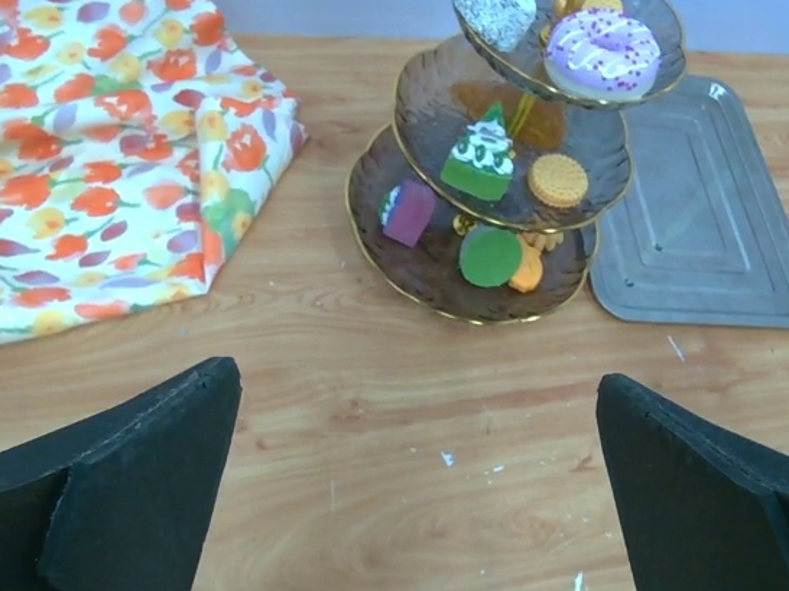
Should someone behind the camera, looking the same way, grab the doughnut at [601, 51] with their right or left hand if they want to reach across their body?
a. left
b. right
a.
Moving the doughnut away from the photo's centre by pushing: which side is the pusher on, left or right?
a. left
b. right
a.
